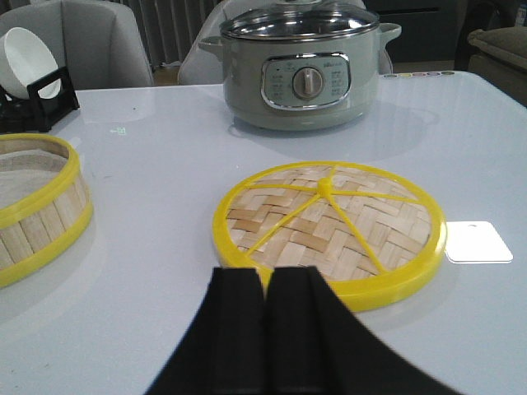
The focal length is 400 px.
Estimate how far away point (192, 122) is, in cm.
67.7
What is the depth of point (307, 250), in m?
0.331
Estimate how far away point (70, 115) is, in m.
0.745
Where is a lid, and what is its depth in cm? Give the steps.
Position in the image: (356, 221)
Edges: (223, 199), (440, 261)
Size in the image = √((440 − 223)² + (261 − 199)²) = 226 px
Physical size ≈ 21.1 cm
Distance from the camera = focal length × physical size / size in the image = 400 × 21.1 / 226 = 37.3 cm
